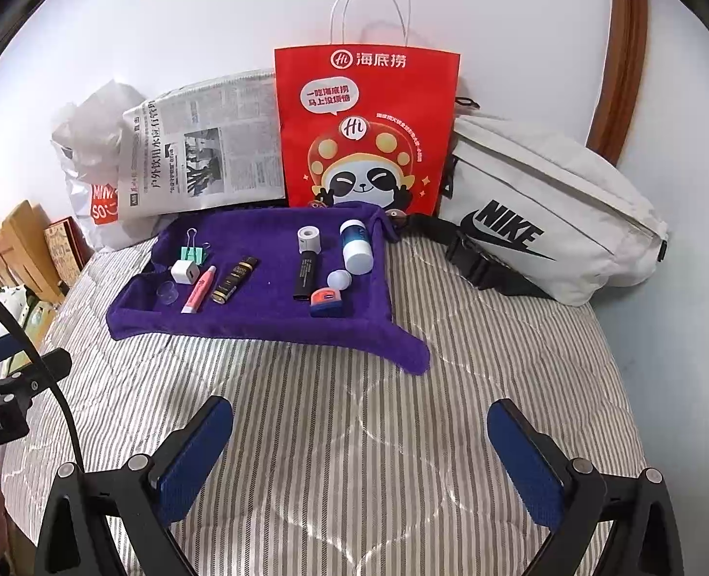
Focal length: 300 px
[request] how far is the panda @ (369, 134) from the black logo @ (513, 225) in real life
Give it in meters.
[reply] 0.220 m
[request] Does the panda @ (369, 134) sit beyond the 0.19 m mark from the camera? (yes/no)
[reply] Yes
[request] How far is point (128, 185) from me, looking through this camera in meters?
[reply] 0.332 m
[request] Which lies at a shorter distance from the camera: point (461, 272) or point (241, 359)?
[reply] Point (241, 359)
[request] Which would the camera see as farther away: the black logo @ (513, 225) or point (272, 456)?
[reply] The black logo @ (513, 225)
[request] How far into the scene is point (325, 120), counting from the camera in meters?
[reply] 0.353 m
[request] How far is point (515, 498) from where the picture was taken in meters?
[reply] 0.190 m
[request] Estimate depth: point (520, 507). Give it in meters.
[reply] 0.184 m
